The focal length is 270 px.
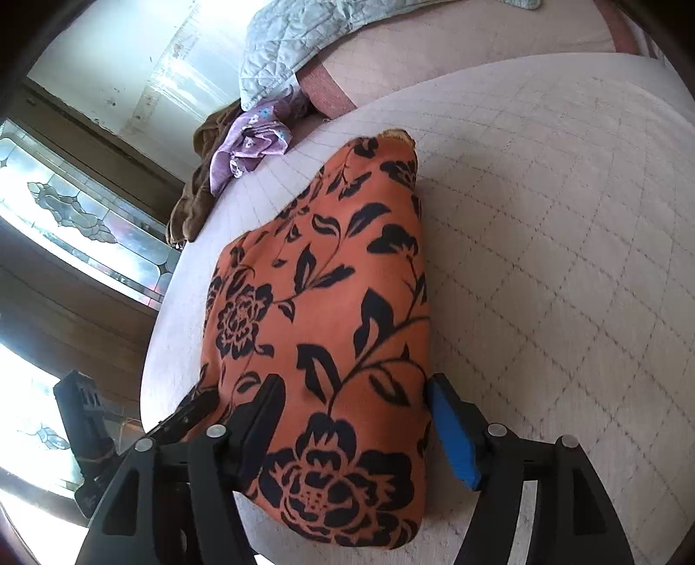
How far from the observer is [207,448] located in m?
0.063

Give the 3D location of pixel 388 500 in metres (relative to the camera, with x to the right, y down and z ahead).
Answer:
(0.015, 0.085, 0.090)

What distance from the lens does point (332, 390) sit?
0.401ft

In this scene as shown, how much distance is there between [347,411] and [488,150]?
0.249m

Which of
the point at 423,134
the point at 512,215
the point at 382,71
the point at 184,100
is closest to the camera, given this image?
the point at 512,215

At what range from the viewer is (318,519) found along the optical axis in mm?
94

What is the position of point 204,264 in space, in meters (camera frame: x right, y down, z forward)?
(-0.299, -0.074, 0.482)

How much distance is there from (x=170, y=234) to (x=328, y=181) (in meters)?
0.836

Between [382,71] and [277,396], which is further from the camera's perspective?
[382,71]

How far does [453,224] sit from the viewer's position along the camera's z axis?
19.1cm

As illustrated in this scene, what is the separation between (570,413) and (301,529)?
0.147 m

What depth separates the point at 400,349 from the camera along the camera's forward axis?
0.387 feet

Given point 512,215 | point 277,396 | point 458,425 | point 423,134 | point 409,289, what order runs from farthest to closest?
point 423,134 > point 512,215 > point 409,289 > point 277,396 > point 458,425

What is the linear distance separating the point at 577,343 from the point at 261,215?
43.1cm

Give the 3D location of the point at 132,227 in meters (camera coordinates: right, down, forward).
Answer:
(-0.944, -0.318, 0.830)

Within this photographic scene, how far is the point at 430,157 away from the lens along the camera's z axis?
0.242 meters

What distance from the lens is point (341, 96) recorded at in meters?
0.443

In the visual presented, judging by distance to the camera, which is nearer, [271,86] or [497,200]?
[497,200]

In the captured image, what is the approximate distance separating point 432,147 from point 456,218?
0.118 metres

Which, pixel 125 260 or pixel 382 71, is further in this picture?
pixel 125 260

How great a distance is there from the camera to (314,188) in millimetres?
220

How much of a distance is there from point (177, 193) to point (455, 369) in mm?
1356

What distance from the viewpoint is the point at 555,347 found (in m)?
0.113
